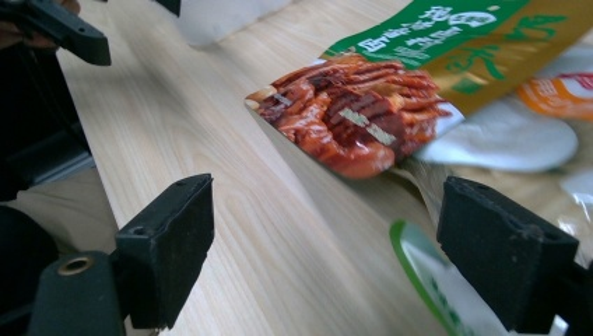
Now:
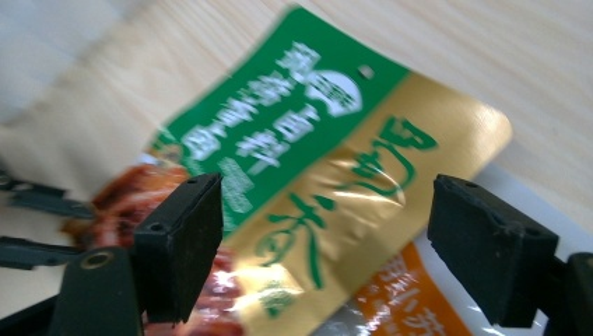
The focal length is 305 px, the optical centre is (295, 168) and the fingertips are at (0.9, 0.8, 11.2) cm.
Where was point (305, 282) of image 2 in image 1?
[489, 77]
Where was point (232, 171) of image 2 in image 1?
[404, 50]
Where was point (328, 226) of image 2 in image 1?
[497, 55]
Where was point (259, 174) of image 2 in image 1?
[428, 47]
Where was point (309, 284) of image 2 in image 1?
[492, 78]
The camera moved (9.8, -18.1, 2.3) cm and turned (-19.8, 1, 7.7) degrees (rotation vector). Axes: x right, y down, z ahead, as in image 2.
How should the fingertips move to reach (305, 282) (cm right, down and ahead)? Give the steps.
Match in image 1: (489, 77)
Lens distortion: small
With the camera's turn undone = (489, 77) rotated by (19.8, -1, -7.7) degrees = (496, -87)
Shift in y = -87 - 282 = -369 px
Pixels from centre = -87 - 168 = -255 px
Depth = (focal length * move down - pixels from centre * move ahead) / shift = (305 * (-18.1) - (-255) * 2.3) / (-369) = (-5520.5 - (-586.5)) / (-369) = -4934 / (-369) = 13.4 cm
Right of the camera = (x - centre x) * depth / focal length = (305 - 295) * 13.4 / 305 = 0.4 cm
Down from the camera = (y - centre y) * depth / focal length = (282 - 168) * 13.4 / 305 = 5.0 cm
From the fingertips = (right, down, depth) - fingertips = (0.4, 5.0, 13.4) - (0.9, 0.8, 11.2) = (-0.5, 4.2, 2.2) cm
Between the fingers? no
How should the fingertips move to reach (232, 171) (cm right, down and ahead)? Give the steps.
Match in image 1: (404, 50)
Lens distortion: small
With the camera's turn undone = (404, 50) rotated by (19.8, -1, -7.7) degrees = (395, -113)
Shift in y = -113 - 171 = -284 px
Pixels from centre = -113 - 168 = -281 px
Depth = (focal length * move down - pixels from centre * move ahead) / shift = (305 * (-18.1) - (-281) * 2.3) / (-284) = (-5520.5 - (-646.3)) / (-284) = -4874.2 / (-284) = 17.2 cm
Right of the camera = (x - centre x) * depth / focal length = (232 - 295) * 17.2 / 305 = -3.6 cm
Down from the camera = (y - centre y) * depth / focal length = (171 - 168) * 17.2 / 305 = 0.2 cm
From the fingertips = (right, down, depth) - fingertips = (-3.6, 0.2, 17.2) - (0.9, 0.8, 11.2) = (-4.5, -0.6, 6.0) cm
Between the fingers? no
